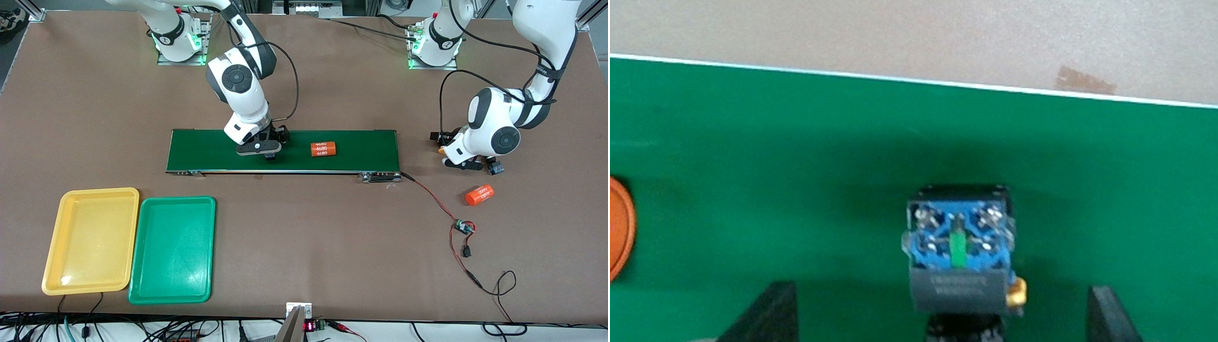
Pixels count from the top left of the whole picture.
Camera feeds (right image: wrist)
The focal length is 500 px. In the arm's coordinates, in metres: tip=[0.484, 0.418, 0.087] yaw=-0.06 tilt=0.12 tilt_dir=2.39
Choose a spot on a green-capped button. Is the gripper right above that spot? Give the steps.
Green-capped button: pixel (960, 289)
Going straight down, the gripper lands at: (946, 297)
Error right in the picture ≈ 0.006 m
Error up in the picture ≈ 0.005 m
Picture right, in the arm's axes = (cos(yaw), sin(yaw)) = (cos(-0.06), sin(-0.06)) = (0.998, -0.060)
Picture up, in the arm's axes = (-sin(yaw), cos(yaw)) = (0.060, 0.998)
Move = error right * picture right + error up * picture up = 0.006 * (0.998, -0.060) + 0.005 * (0.060, 0.998) = (0.006, 0.005) m
New position = tip + move = (0.484, 0.418) + (0.006, 0.005) = (0.490, 0.423) m
Distance to move = sqrt(0.006^2 + 0.005^2) = 0.008 m
Lined up (within 0.02 m)? 0.008 < 0.02, so yes
